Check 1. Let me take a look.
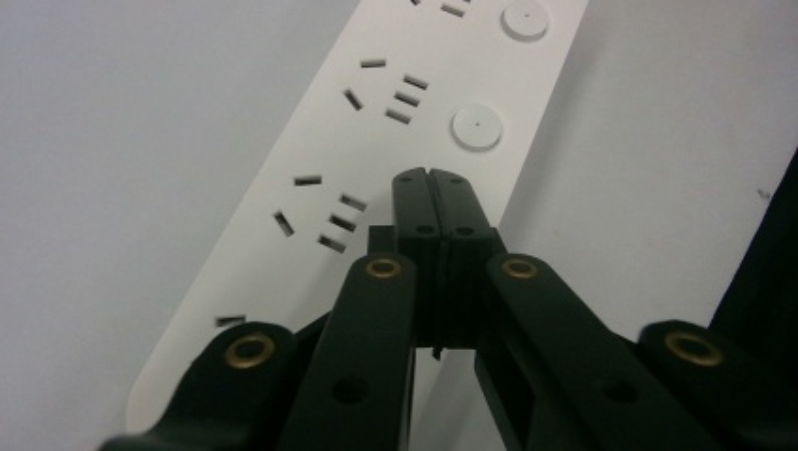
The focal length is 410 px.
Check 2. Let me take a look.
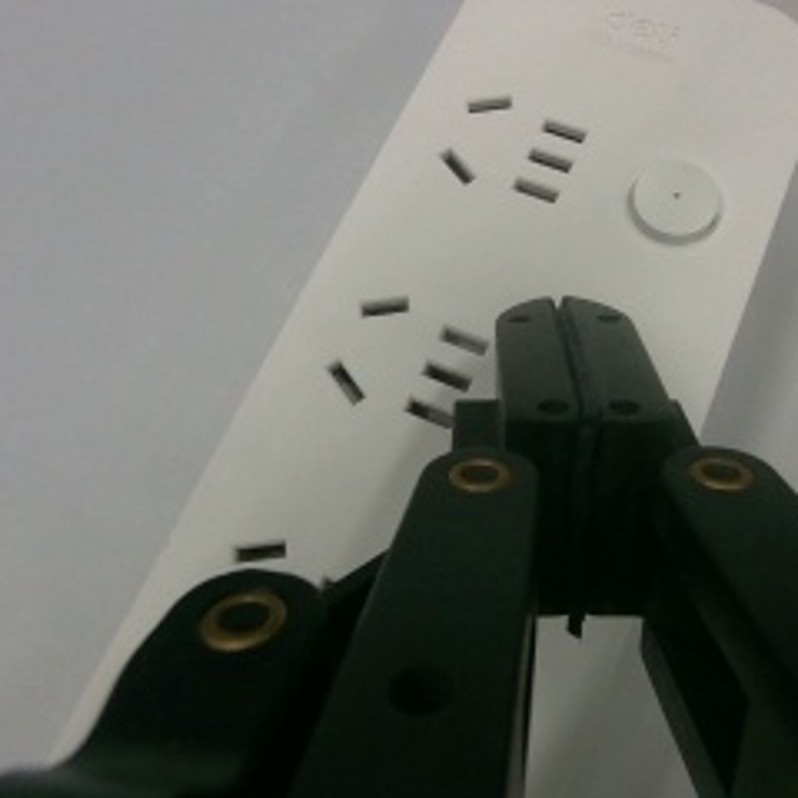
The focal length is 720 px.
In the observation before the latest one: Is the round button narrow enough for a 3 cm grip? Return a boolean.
True
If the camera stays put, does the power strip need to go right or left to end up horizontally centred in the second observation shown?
Left.
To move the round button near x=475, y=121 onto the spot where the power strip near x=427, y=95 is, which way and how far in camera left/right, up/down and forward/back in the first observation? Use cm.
Left 1.4 cm, then up 0.9 cm, then forward 0.4 cm.
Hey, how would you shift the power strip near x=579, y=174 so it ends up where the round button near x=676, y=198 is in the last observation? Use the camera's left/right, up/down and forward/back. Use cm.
Right 1.6 cm, then down 0.5 cm, then back 0.4 cm.
